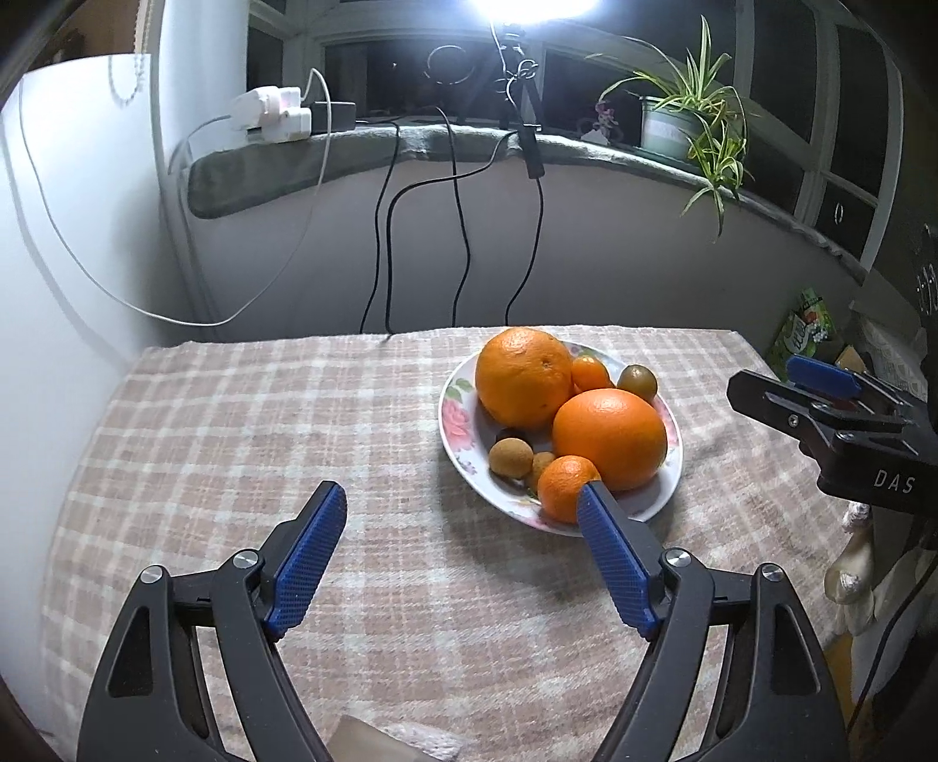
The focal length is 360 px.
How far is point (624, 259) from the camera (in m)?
0.474
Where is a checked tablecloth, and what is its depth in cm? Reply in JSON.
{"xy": [292, 422], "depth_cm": 26.1}
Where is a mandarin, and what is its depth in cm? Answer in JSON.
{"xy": [566, 486], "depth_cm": 17.7}
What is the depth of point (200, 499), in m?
0.200
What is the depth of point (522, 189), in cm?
39.7
